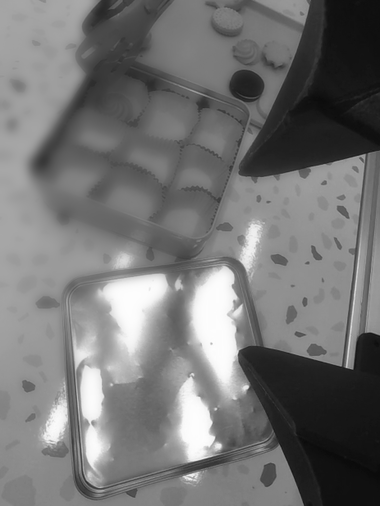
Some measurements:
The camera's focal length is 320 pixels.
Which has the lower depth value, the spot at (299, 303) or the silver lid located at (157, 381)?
The silver lid located at (157, 381)
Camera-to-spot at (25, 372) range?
Around 0.285 m
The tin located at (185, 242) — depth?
Around 0.306 m
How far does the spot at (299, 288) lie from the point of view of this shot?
Around 0.352 m
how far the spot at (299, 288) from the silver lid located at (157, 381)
Around 0.178 m
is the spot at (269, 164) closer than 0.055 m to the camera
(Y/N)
N
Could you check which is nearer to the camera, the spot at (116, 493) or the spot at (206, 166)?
The spot at (116, 493)
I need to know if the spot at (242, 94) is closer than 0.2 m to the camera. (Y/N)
N
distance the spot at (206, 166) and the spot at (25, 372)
Around 0.272 m
